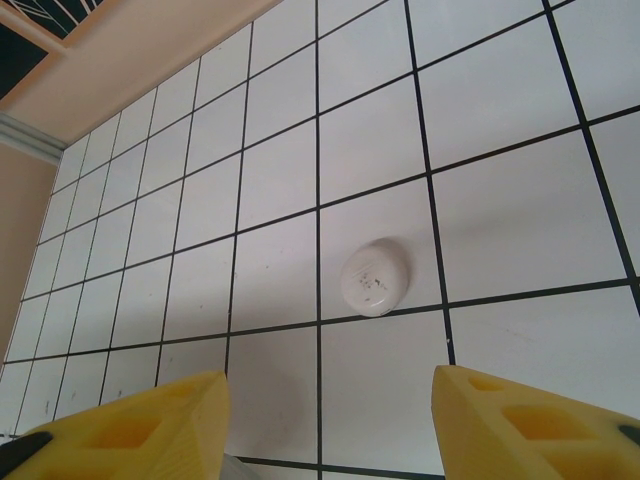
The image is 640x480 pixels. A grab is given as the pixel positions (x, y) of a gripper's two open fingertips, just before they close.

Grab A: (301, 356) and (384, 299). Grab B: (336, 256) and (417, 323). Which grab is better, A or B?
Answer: B

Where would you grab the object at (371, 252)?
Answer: [[355, 327], [399, 238]]

